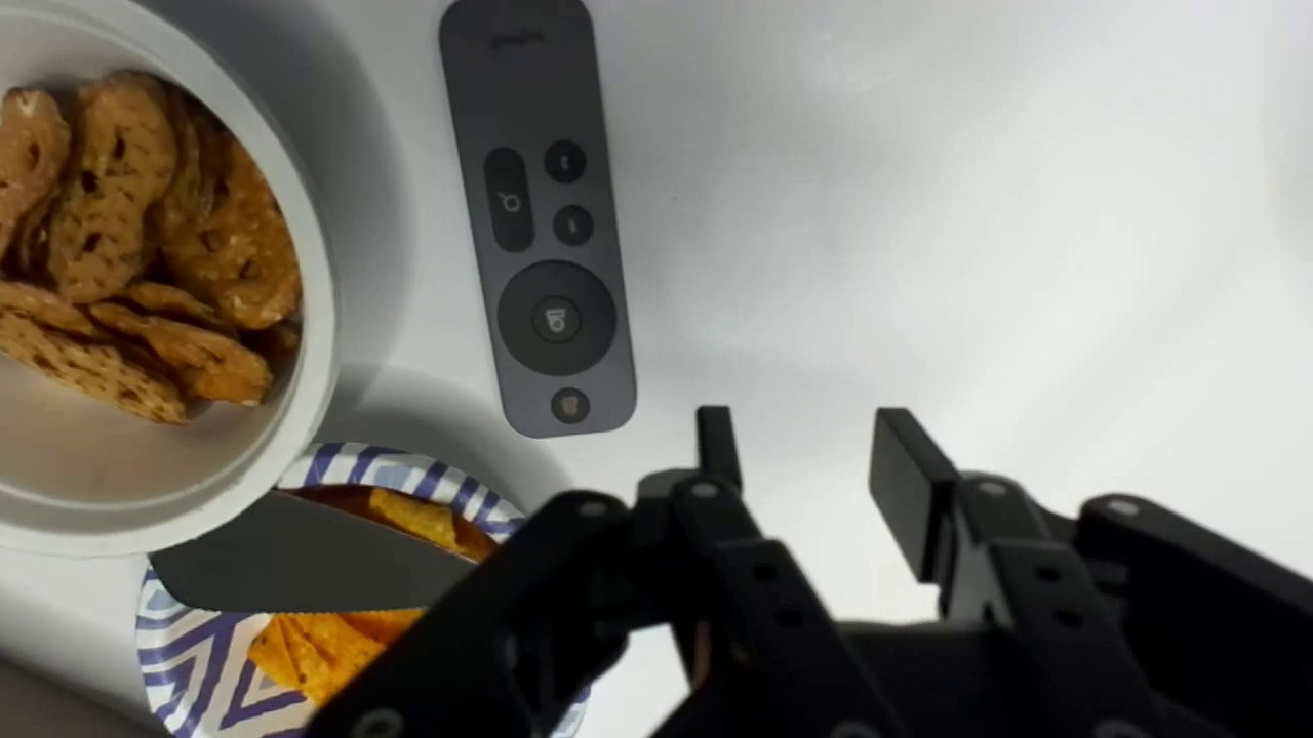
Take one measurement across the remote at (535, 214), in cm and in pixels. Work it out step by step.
True size ~ 4.7 cm
Edges: (470, 223), (615, 205)
Apparent size = sqrt((615 - 470)**2 + (223 - 205)**2) = 146 px
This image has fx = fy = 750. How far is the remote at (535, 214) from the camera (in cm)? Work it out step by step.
Distance = focal length * true size / apparent size = 750 * 4.7 / 146 = 24.1 cm
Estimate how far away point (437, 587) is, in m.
0.242
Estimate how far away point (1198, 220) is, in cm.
25.1
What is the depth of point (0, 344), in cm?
23.0
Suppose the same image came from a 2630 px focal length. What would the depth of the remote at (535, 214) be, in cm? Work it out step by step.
Distance = focal length * true size / apparent size = 2630 * 4.7 / 146 = 84.7 cm
